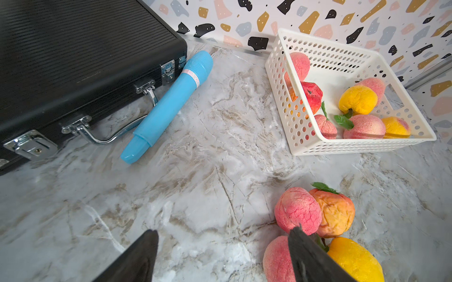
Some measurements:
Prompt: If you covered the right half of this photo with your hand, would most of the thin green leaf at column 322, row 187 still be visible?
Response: No.

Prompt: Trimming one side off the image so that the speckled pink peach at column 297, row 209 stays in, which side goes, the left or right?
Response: Left.

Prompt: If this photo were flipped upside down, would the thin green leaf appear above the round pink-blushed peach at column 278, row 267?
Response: No.

